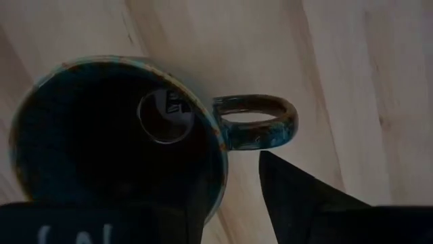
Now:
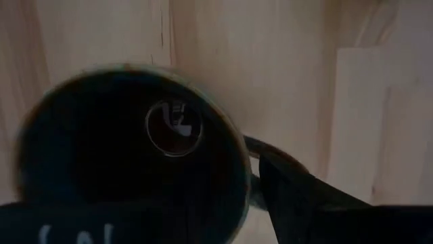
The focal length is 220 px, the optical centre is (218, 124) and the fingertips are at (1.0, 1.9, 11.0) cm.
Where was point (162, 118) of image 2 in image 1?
[155, 106]
